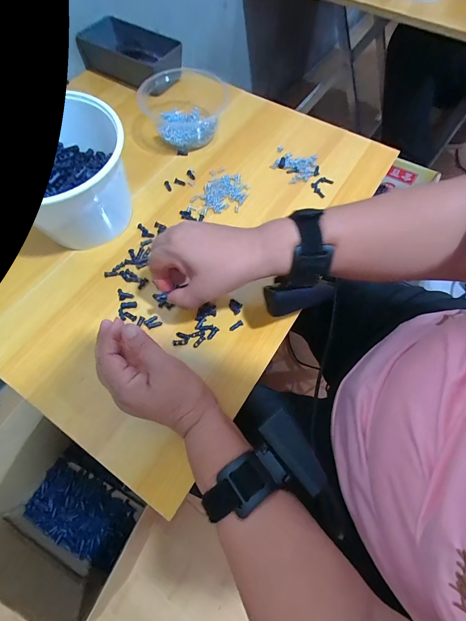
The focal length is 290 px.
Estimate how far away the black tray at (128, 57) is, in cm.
54.3
